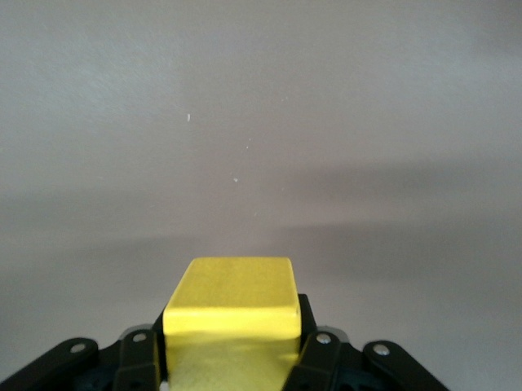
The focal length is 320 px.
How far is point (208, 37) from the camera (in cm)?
25.3
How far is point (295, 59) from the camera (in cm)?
25.7
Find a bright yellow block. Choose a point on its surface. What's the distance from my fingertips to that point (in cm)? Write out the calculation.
Where the fingertips would meet: at (242, 311), depth ≈ 16.4 cm
Bright yellow block: at (232, 313), depth ≈ 11.4 cm
Forward = object depth - fingertip depth = 11.4 - 16.4 = -5.0 cm
Right of the fingertips ≈ 0.0 cm
Down from the fingertips ≈ -1.8 cm
Distance = √(forward² + right² + down²) = √((-5.0)² + 0.0² + (-1.8)²) = 5.3 cm
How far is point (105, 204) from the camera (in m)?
0.286
